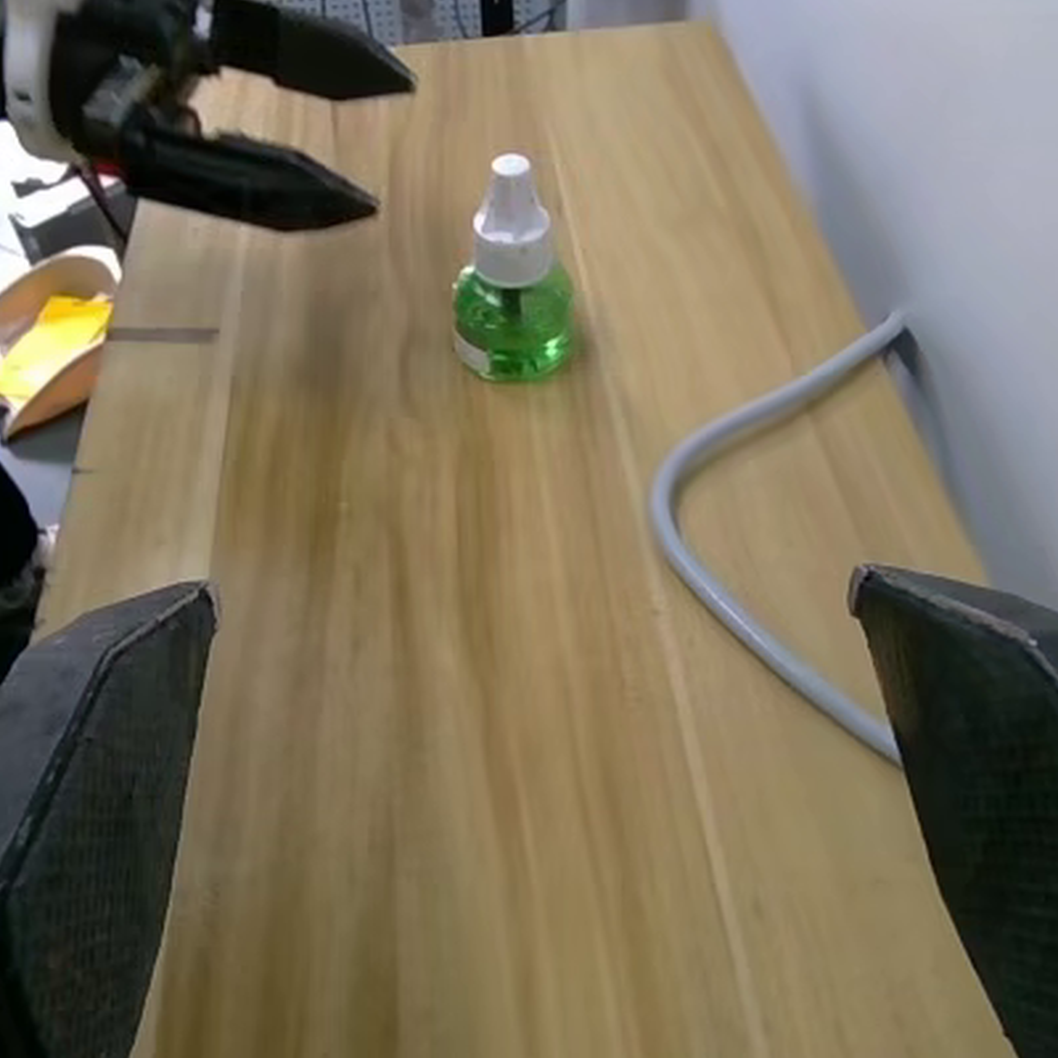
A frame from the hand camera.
> Compared to 0.013 m, is the cap near (514, 226) wider? True or false?
True.
> Tell me the actual length of the cap near (514, 226).
close to 0.044 m
> Tell me the distance between the cap near (514, 226) and the bottle near (514, 292).
Just about 0.024 m.
